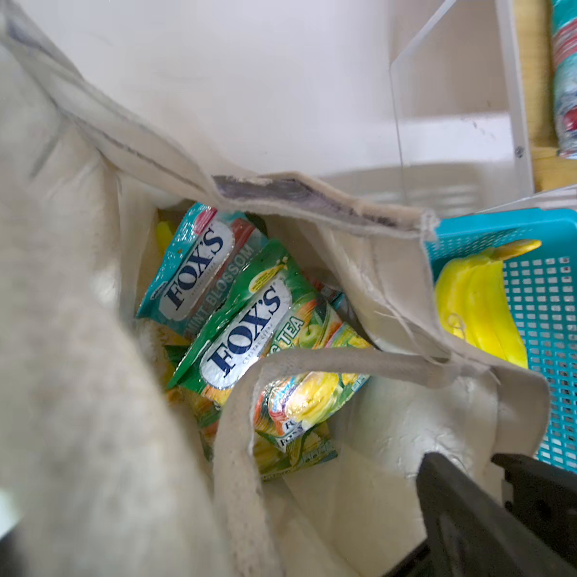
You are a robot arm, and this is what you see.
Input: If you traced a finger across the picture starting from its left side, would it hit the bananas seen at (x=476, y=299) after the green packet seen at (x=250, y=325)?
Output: yes
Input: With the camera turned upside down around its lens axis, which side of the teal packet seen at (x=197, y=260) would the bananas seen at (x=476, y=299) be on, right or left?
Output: left
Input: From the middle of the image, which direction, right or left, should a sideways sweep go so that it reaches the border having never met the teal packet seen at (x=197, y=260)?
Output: right
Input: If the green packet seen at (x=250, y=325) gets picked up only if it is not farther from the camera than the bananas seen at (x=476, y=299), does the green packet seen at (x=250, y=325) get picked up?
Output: yes
